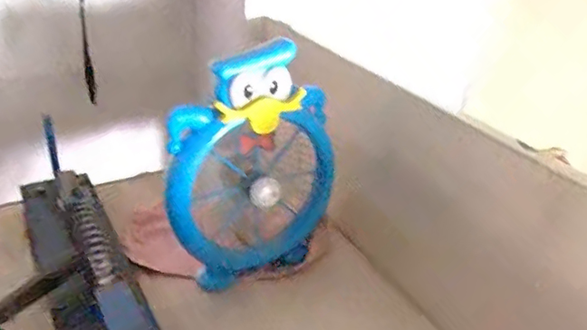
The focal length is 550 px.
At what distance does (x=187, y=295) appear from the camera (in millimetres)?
753

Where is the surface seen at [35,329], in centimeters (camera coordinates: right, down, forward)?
(-28.7, 18.3, 61.2)

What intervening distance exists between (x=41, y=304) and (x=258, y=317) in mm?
278

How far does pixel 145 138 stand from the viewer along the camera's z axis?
1532 millimetres

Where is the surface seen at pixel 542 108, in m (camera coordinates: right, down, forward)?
(0.946, -0.215, 2.094)

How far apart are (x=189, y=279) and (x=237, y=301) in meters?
0.073

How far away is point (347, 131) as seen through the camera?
2.455 feet

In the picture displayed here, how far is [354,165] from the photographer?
0.758 metres

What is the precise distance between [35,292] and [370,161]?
1.449ft

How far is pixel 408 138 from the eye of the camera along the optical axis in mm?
738

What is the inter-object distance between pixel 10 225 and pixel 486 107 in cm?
170.0

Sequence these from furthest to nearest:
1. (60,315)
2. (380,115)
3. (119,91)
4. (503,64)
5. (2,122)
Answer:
(503,64) → (119,91) → (2,122) → (380,115) → (60,315)

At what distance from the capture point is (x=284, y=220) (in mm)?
772

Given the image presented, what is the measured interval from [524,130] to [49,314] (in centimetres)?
192.8

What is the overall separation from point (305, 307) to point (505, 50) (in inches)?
59.70

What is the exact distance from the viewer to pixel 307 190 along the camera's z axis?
30.18 inches

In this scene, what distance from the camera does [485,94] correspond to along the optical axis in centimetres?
203.2

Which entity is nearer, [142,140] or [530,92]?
[142,140]

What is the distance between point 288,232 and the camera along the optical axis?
0.773 m

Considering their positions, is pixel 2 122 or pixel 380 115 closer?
pixel 380 115

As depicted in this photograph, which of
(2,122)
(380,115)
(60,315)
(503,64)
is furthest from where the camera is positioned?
(503,64)

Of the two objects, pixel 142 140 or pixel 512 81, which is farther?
pixel 512 81

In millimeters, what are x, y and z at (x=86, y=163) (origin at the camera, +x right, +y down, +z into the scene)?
(-549, -4, 1460)
